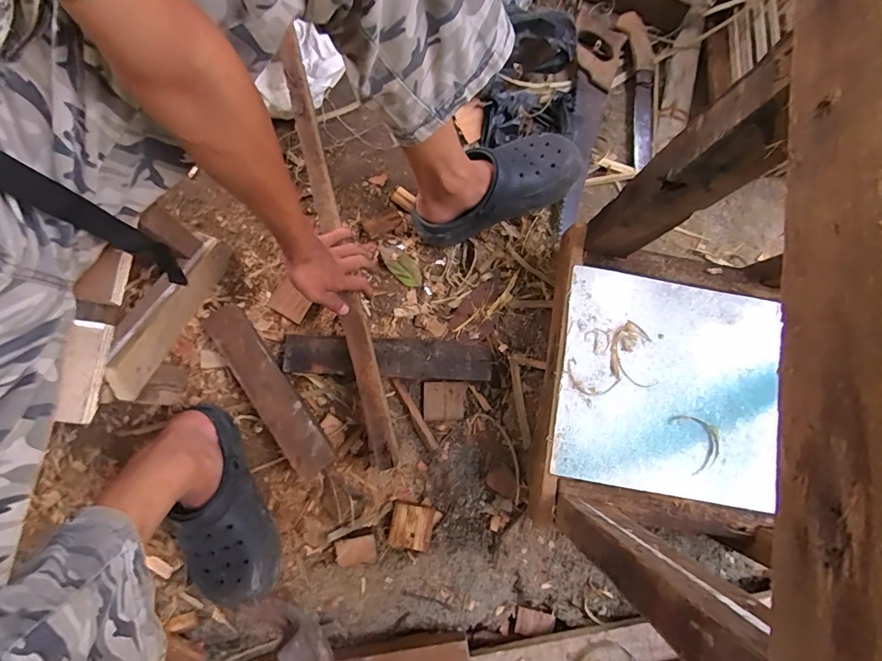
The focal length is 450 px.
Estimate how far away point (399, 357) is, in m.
0.690
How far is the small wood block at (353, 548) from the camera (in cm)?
66.3
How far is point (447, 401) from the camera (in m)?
0.719
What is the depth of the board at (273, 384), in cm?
66.6
